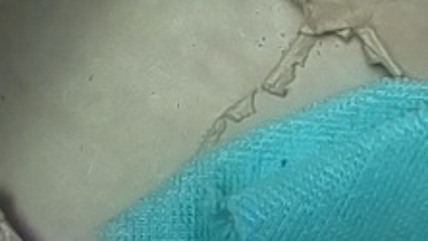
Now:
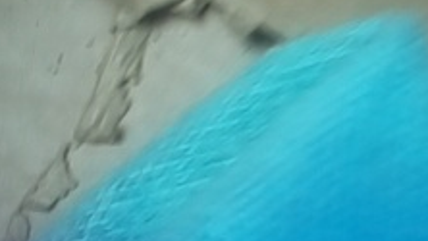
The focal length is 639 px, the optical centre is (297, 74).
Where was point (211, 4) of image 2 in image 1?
[356, 35]
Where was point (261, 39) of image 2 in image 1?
[379, 65]
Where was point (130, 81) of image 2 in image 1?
[298, 64]
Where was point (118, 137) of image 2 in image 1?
[284, 94]
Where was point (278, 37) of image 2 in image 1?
[389, 70]
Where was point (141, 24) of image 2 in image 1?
[315, 35]
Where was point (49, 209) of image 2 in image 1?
[237, 121]
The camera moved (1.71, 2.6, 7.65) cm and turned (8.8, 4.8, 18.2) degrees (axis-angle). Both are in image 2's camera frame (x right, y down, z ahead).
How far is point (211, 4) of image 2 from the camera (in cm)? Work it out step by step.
Match in image 1: (356, 35)
Lens distortion: small
Without the rotation = (356, 35) rotated by (-8.8, -4.8, -18.2) degrees = (304, 124)
Shift in y = 124 − 4 = 120 px
Pixels from centre = 124 − 74 = 50 px
Depth = (focal length × move down − pixels from centre × move ahead) / shift = (639 × 2.6 − 50 × 7.65) / 120 = (1661.4 − 382.5) / 120 = 1278.9 / 120 = 10.7 cm
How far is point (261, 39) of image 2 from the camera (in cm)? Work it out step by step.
Match in image 1: (379, 65)
Lens distortion: small
Without the rotation = (379, 65) rotated by (-8.8, -4.8, -18.2) degrees = (335, 145)
Shift in y = 145 − 39 = 106 px
Pixels from centre = 145 − 74 = 71 px
Depth = (focal length × move down − pixels from centre × move ahead) / shift = (639 × 2.6 − 71 × 7.65) / 106 = (1661.4 − 543.15) / 106 = 1118.25 / 106 = 10.5 cm
